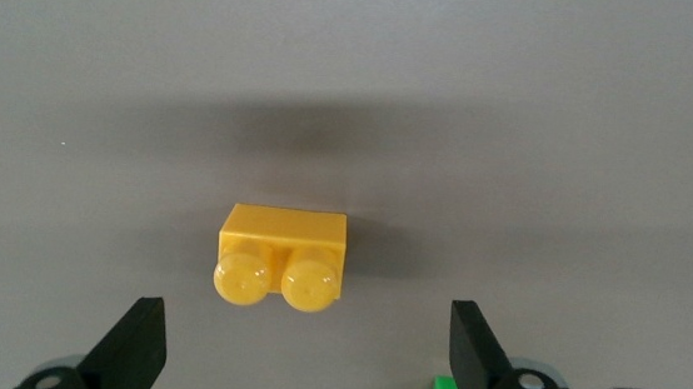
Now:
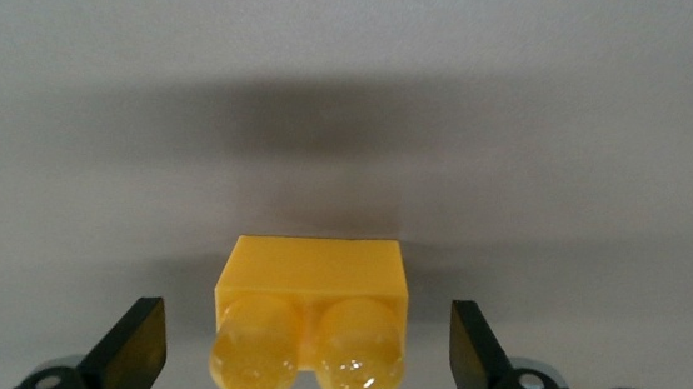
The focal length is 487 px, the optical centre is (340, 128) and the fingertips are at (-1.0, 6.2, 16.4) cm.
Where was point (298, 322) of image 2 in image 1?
[273, 258]
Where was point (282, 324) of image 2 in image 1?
[262, 258]
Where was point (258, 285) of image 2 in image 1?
[247, 235]
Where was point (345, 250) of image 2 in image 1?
[309, 217]
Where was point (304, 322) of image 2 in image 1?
[277, 258]
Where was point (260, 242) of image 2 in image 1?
[251, 208]
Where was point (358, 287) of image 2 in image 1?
[314, 239]
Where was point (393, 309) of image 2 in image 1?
[336, 254]
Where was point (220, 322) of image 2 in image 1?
[221, 254]
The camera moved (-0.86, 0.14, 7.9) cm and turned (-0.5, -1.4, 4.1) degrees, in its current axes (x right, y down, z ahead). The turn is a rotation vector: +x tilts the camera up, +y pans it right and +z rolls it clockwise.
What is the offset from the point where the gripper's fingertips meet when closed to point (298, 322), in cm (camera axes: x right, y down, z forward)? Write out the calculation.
In image 1: (273, 258)
Lens distortion: small
With the camera's turn undone = (273, 258) rotated by (0.5, 1.4, -4.1) degrees = (294, 257)
Shift in y = 257 - 322 = -65 px
Pixels from centre = 257 - 128 = 129 px
Depth = (focal length * move down - pixels from centre * move ahead) / shift = (487 * 0.14 - 129 * 7.9) / (-65) = (68.18 - 1019.1) / (-65) = -950.92 / (-65) = 14.6 cm
Right of the camera = (x - centre x) * depth / focal length = (298 - 340) * 14.6 / 487 = -1.3 cm
Down from the camera = (y - centre y) * depth / focal length = (322 - 128) * 14.6 / 487 = 5.8 cm
Offset = (right, down, depth) - fingertips = (-1.3, 5.8, 14.6) - (-1.0, 6.2, 16.4) = (-0.3, -0.4, -1.8) cm
Between the fingers? yes
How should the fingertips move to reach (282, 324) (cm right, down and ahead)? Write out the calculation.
In image 1: (262, 258)
Lens distortion: small
With the camera's turn undone = (262, 258) rotated by (0.5, 1.4, -4.1) degrees = (284, 258)
Shift in y = 258 - 324 = -66 px
Pixels from centre = 258 - 128 = 130 px
Depth = (focal length * move down - pixels from centre * move ahead) / shift = (487 * 0.14 - 130 * 7.9) / (-66) = (68.18 - 1027) / (-66) = -958.82 / (-66) = 14.5 cm
Right of the camera = (x - centre x) * depth / focal length = (282 - 340) * 14.5 / 487 = -1.7 cm
Down from the camera = (y - centre y) * depth / focal length = (324 - 128) * 14.5 / 487 = 5.8 cm
Offset = (right, down, depth) - fingertips = (-1.7, 5.8, 14.5) - (-1.0, 6.2, 16.4) = (-0.7, -0.4, -1.9) cm
Between the fingers? yes
